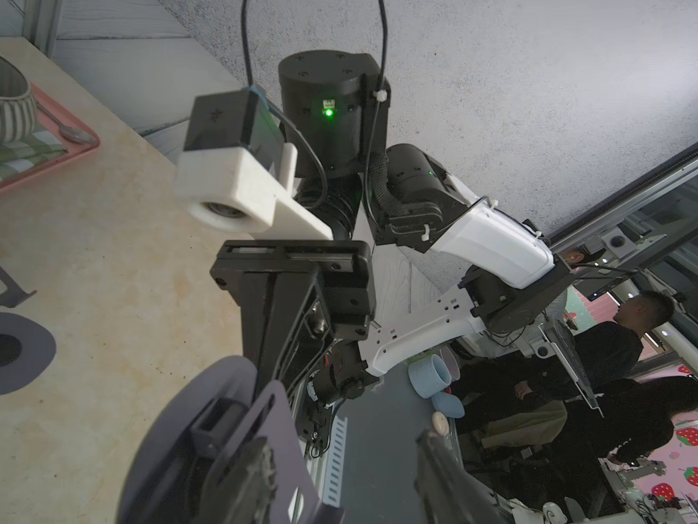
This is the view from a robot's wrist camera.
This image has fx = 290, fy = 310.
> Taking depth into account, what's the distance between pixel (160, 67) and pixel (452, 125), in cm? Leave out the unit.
57
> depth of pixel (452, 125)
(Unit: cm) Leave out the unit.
59
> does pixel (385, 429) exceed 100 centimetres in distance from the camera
no
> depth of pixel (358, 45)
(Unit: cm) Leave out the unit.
54
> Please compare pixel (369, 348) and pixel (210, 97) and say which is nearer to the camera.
pixel (210, 97)
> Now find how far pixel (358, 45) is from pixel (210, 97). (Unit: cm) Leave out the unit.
53
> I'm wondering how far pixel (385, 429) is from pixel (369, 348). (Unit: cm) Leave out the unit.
29
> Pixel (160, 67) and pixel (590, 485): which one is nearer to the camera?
pixel (160, 67)
